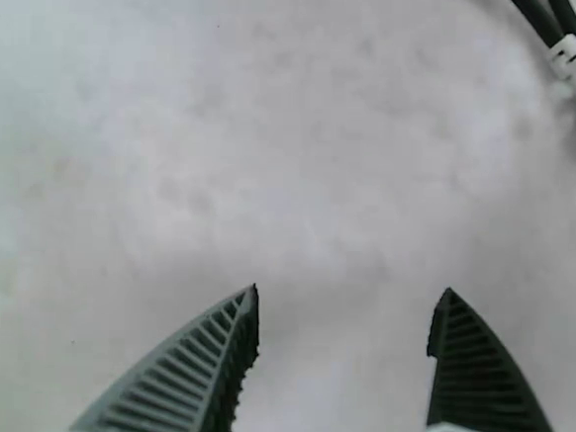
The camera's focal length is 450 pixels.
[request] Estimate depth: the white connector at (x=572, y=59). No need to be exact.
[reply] ~13 centimetres
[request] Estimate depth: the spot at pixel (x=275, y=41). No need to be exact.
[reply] ~16 centimetres
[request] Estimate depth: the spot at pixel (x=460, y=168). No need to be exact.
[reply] ~14 centimetres
